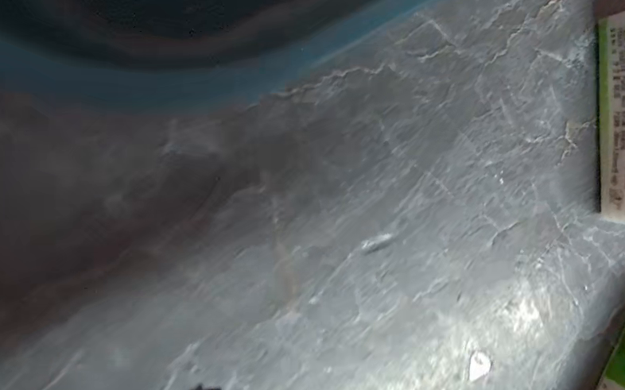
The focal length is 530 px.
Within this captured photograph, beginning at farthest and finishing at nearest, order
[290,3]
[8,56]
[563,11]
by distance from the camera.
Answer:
[563,11]
[290,3]
[8,56]

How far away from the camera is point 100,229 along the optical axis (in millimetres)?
158

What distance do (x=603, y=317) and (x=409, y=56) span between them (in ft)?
0.395

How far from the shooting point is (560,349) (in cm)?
18.9

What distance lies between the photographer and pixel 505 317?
18.3cm

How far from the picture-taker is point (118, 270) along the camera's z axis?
0.160 metres

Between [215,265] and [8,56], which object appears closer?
[8,56]

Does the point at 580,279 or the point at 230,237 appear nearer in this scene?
the point at 230,237

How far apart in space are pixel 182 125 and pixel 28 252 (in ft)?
0.138

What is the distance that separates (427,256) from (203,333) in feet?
0.214

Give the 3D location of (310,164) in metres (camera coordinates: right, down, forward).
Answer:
(0.001, -0.009, 0.166)

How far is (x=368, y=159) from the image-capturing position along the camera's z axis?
0.555 ft

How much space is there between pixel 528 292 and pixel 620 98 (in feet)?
0.242

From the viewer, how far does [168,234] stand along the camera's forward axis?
0.529ft

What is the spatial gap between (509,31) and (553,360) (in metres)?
0.113

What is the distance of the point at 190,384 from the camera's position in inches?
6.53

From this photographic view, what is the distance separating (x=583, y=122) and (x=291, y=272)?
0.375 ft

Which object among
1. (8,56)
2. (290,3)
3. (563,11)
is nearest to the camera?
(8,56)

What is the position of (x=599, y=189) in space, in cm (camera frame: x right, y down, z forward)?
(10.8, 0.0, 18.7)

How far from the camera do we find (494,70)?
6.86 inches

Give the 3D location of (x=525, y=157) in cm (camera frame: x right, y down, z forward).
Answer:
(7.4, -1.1, 17.9)

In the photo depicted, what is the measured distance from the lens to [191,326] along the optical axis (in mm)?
164
